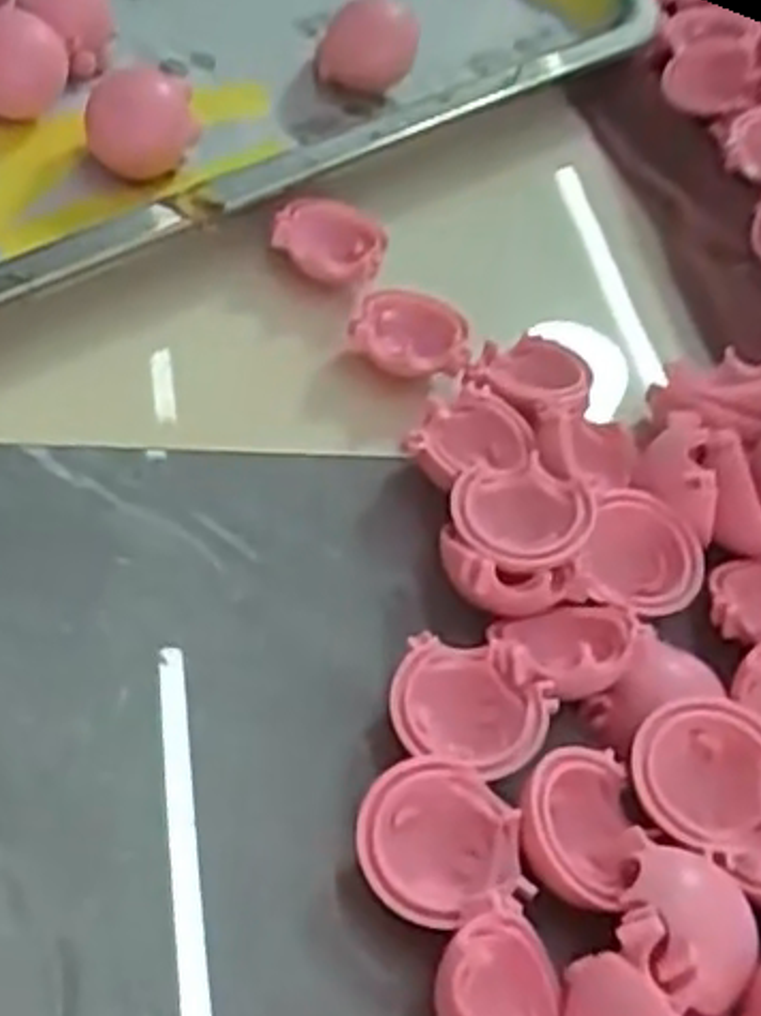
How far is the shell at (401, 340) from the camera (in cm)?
31.2
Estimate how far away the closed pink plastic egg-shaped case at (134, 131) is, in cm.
35.9
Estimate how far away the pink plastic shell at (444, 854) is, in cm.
21.9
